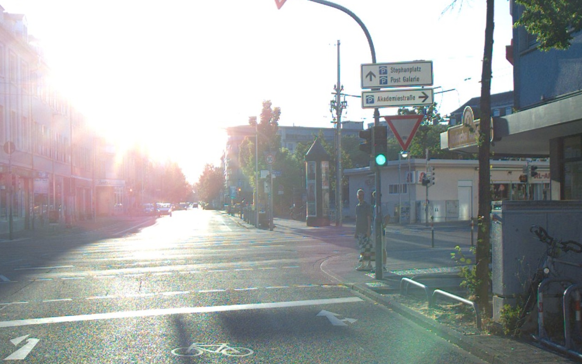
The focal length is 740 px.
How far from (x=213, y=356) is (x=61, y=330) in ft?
8.44

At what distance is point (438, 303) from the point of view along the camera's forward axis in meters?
11.1

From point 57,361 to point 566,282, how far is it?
221 inches

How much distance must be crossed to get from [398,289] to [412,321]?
3.46 meters

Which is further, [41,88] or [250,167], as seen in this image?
[250,167]

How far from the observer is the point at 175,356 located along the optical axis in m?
7.54

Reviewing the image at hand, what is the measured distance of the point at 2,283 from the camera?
14.9 m

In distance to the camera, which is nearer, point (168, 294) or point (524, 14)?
point (524, 14)

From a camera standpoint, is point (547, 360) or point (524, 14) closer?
point (547, 360)

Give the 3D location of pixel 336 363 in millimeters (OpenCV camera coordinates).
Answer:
(456, 1724, 7369)

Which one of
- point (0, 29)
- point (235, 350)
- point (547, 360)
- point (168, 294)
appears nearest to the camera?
point (547, 360)

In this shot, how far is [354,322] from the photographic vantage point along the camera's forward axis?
32.5 feet

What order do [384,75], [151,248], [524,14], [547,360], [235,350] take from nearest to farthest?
[547,360], [235,350], [524,14], [384,75], [151,248]

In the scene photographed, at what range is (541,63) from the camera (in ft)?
59.7

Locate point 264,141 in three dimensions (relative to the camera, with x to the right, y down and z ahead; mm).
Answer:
(-1839, -2655, 51877)

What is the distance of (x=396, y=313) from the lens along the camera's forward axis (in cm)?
1096

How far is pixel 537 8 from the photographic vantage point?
9.97m

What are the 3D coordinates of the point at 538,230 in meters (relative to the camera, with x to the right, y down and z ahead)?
(2.80, 0.52, 8.44)

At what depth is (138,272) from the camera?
56.5 ft

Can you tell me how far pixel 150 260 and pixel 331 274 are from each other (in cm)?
614

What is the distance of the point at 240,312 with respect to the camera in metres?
10.8

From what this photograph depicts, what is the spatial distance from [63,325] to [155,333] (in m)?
1.43

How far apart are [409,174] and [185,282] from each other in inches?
1378
